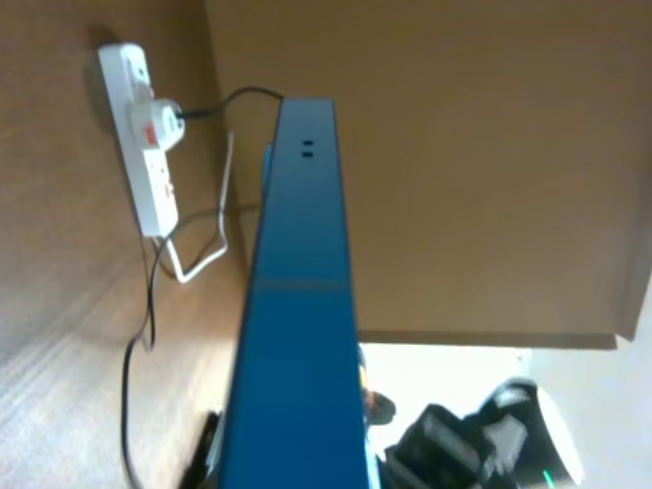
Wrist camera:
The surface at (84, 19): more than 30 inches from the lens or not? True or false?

false

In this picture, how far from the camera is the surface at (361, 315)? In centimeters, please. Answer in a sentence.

The depth of the surface at (361, 315) is 102.2 centimeters.

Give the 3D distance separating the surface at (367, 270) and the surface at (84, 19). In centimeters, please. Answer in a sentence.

Measured point to point, the surface at (367, 270) and the surface at (84, 19) are 67.7 centimeters apart.

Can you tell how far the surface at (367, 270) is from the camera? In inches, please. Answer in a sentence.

The surface at (367, 270) sits 38.4 inches from the camera.

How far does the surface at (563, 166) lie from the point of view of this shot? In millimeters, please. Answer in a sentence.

From the lens, the surface at (563, 166) is about 847 millimeters away.

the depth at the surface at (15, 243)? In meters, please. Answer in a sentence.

The estimated depth of the surface at (15, 243) from the camera is 0.337 meters.

